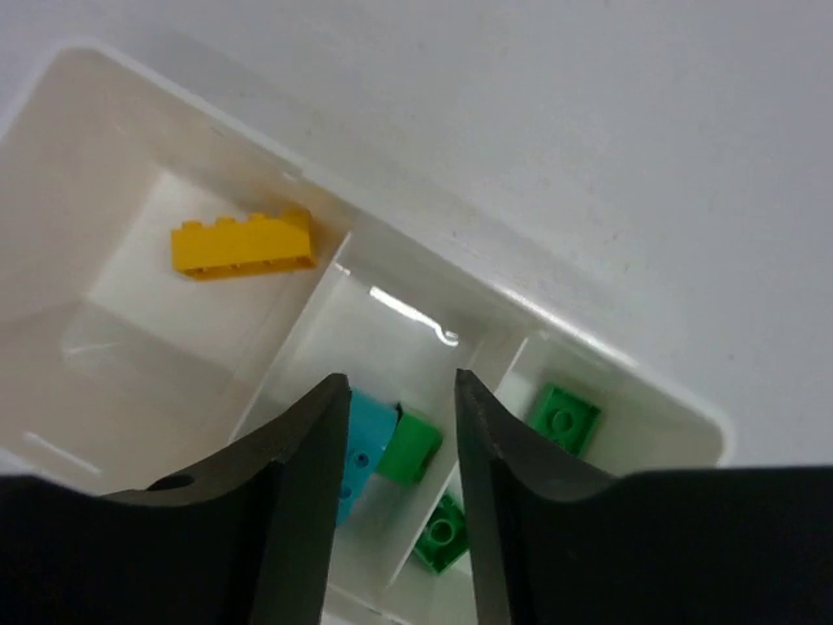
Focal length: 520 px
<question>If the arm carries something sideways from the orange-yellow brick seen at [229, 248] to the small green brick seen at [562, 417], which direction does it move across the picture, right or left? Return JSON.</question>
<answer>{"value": "right"}</answer>
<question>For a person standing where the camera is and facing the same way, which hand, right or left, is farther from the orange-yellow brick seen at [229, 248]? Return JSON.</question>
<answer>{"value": "right"}</answer>
